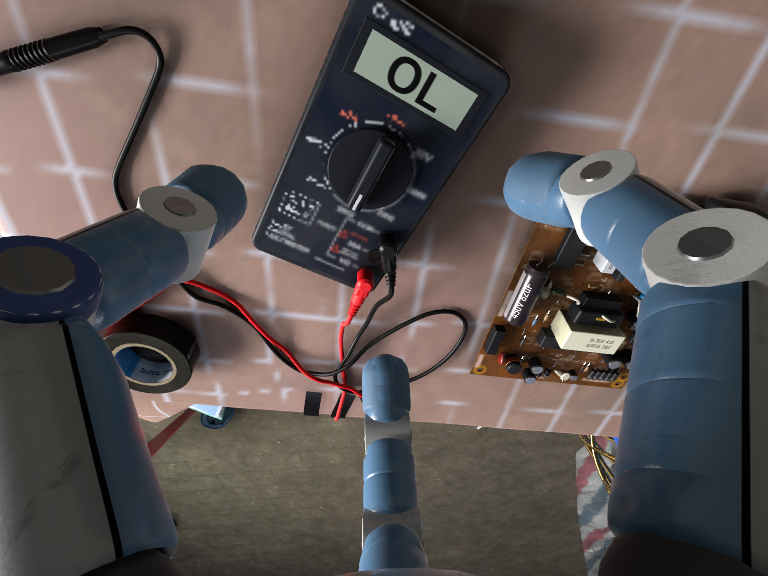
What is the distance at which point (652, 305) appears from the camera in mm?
67

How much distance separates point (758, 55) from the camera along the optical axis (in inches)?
7.48

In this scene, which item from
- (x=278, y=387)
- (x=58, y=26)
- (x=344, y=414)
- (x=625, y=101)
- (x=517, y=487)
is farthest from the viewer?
(x=517, y=487)

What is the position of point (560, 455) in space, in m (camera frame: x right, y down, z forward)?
(0.728, 0.691, 1.765)

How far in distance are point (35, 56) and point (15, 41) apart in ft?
0.048

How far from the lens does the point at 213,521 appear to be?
203.7cm

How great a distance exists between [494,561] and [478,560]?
0.318 ft

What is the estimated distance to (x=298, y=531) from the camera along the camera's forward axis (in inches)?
83.79

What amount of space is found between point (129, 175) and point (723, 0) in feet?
0.913

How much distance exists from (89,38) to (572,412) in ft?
1.252

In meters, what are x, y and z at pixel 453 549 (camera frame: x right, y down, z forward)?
(0.376, 1.415, 2.316)

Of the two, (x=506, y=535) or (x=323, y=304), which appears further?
(x=506, y=535)

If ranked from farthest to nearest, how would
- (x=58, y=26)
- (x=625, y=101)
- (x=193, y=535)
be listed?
1. (x=193, y=535)
2. (x=625, y=101)
3. (x=58, y=26)

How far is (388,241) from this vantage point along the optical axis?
203 mm

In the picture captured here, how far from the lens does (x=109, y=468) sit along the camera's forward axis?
0.051 metres

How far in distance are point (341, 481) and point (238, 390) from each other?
5.585 feet

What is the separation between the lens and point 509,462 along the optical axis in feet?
5.864

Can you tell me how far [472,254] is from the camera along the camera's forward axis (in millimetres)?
251

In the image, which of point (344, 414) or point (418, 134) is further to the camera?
point (344, 414)

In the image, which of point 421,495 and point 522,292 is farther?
point 421,495

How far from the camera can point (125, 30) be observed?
0.561 ft

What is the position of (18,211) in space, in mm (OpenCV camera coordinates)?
(-193, -40, 226)

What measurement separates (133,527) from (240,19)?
0.624 ft
